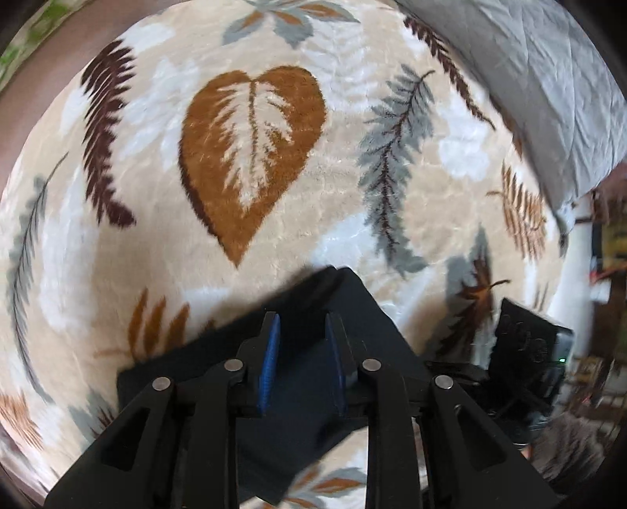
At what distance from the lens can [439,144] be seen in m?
0.19

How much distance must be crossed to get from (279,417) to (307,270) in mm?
108

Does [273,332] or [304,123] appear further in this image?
[304,123]

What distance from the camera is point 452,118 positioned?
0.640 feet

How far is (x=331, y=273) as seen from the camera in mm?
166

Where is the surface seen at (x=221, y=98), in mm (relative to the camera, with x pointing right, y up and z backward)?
(-63, 125, -153)

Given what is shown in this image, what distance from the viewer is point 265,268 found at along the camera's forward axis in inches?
6.29

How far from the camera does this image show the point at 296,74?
16.5cm

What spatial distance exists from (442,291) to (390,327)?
0.223ft

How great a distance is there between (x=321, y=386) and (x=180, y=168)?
0.18 metres

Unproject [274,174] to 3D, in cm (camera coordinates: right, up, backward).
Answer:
(-1.9, 5.7, -16.1)

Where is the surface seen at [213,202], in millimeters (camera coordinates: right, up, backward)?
(-59, 37, -153)

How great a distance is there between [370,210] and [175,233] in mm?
141

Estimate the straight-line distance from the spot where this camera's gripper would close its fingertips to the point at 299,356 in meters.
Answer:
0.04

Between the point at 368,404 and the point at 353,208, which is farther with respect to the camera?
the point at 353,208

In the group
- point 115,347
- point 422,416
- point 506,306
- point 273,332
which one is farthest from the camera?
point 506,306

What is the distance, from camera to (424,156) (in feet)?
0.61

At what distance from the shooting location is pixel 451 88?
0.20 meters

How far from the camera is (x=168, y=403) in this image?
56 mm

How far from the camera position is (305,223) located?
16.6 centimetres

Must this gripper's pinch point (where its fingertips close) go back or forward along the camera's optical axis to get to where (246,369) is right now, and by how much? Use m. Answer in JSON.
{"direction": "back", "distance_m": 0.053}

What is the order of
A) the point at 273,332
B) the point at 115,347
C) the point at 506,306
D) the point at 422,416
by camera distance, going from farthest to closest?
the point at 506,306 → the point at 115,347 → the point at 273,332 → the point at 422,416

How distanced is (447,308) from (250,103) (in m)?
0.24

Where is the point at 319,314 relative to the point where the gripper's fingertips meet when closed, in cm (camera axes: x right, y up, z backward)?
(1.2, -0.3, -2.7)

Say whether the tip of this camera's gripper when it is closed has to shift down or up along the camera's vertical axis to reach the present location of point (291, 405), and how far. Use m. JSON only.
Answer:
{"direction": "down", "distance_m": 0.069}

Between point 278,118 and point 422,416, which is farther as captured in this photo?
point 278,118

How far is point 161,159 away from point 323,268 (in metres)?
0.14
